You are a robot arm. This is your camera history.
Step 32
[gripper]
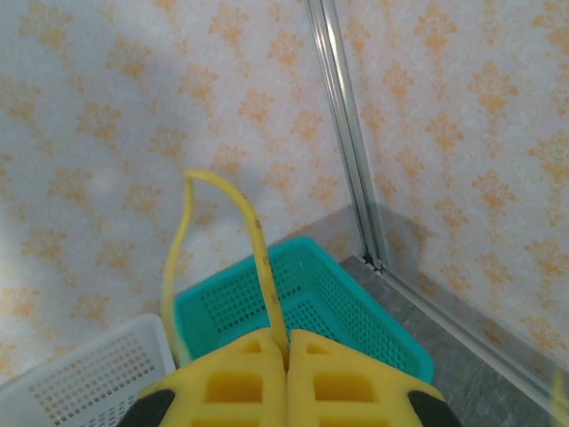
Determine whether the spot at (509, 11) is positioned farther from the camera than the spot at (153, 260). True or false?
False
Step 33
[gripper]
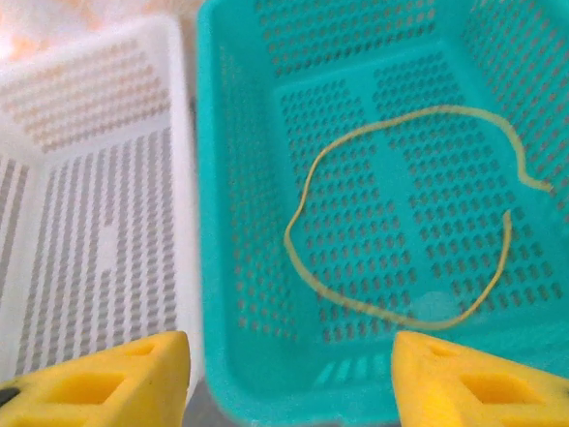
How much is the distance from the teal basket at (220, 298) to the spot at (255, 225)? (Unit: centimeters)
About 7.8 centimeters apart.
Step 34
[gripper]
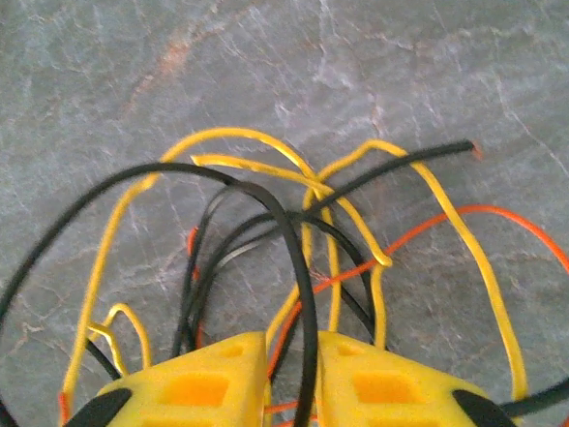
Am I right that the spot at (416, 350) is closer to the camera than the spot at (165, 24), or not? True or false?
True
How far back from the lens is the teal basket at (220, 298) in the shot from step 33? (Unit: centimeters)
Roughly 20.3 centimeters.
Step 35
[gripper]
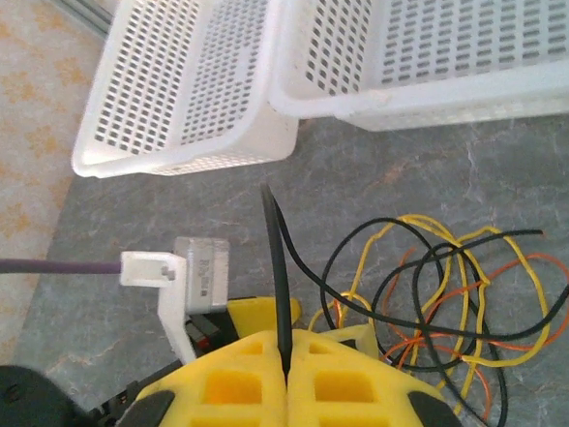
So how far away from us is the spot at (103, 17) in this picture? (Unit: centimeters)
Roughly 71.3 centimeters.
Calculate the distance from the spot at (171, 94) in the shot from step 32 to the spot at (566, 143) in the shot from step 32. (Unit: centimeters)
Somewhere around 46.5 centimeters.
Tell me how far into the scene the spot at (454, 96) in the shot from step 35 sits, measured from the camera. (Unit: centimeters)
Close to 19.4 centimeters.
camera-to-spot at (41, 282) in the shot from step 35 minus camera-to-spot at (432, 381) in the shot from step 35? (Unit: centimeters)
32.5 centimeters behind.
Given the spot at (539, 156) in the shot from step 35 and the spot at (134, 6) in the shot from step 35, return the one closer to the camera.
The spot at (539, 156) in the shot from step 35 is in front.
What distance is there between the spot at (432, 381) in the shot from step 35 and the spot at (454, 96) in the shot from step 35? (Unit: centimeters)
My estimate is 18.7 centimeters.
